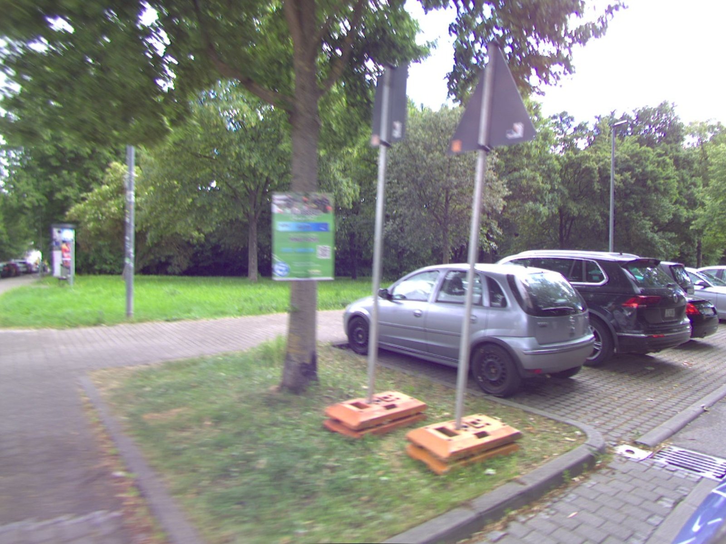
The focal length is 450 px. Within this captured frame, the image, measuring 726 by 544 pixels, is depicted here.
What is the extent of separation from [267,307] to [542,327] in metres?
7.39

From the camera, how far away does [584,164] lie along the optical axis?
100.0 ft

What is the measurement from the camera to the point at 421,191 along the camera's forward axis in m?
21.2

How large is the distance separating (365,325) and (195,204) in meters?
17.8

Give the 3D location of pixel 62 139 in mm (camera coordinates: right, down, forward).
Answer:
(-3942, -1678, 5907)

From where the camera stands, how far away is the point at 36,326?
7.72 metres

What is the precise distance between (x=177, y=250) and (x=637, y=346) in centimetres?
2727

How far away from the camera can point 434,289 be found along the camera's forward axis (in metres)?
5.88

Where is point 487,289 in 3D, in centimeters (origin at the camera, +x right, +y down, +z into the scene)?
(146, 20, 527)

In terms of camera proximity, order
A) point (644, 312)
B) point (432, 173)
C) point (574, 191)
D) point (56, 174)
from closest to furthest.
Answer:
point (644, 312), point (432, 173), point (574, 191), point (56, 174)

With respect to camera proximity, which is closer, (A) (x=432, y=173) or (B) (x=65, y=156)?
(A) (x=432, y=173)

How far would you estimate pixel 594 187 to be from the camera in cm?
3253

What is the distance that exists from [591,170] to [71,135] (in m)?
32.3

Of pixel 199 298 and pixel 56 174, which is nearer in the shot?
pixel 199 298

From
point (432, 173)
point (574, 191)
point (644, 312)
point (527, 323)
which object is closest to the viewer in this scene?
point (527, 323)

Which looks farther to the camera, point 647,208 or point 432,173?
point 647,208

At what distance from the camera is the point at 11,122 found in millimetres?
4459

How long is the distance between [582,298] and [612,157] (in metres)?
29.6

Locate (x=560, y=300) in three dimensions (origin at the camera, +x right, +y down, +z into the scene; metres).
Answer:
(2.41, 0.34, 5.49)

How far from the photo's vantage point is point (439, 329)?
18.7ft

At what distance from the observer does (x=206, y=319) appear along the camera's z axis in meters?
9.00

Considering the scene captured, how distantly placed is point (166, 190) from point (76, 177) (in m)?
20.6

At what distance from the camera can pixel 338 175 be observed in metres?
24.6
